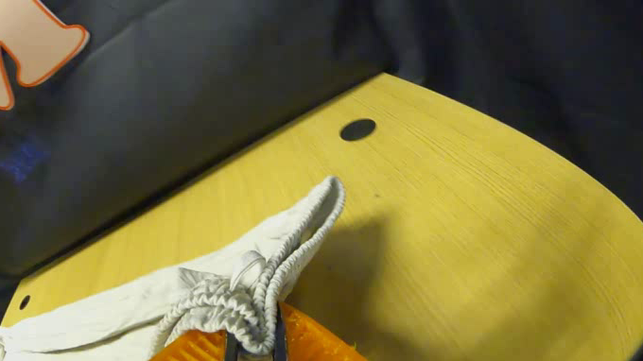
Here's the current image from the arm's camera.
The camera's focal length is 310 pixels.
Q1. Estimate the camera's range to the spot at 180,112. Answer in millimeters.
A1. Somewhere near 423 millimeters.

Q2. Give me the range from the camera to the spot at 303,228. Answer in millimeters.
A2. About 171 millimeters.

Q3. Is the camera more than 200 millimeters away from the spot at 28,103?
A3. Yes.

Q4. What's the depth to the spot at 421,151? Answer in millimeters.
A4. Maybe 339 millimeters.

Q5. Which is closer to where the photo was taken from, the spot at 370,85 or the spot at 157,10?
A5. Closer: the spot at 157,10

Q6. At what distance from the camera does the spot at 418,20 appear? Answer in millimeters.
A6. Roughly 489 millimeters from the viewpoint.

